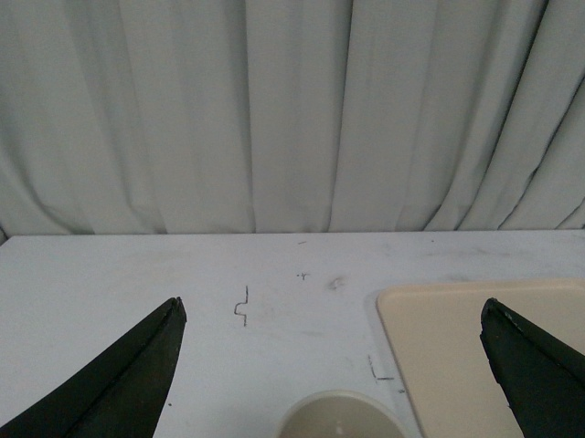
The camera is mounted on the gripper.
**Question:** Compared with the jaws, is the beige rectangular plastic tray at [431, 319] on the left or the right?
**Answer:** Right

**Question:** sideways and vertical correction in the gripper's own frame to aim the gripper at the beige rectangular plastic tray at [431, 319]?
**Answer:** Right by 15.9 cm and down by 24.8 cm

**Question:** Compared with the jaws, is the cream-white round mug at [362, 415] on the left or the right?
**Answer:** Right

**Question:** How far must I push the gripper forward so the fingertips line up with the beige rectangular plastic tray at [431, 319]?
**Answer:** About 24.3 cm

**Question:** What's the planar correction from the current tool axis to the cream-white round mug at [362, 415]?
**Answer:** Right by 4.8 cm and down by 21.1 cm

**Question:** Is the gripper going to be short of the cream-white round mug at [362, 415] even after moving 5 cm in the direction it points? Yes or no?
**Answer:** Yes

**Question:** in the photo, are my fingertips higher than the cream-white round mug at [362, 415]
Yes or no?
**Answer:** Yes

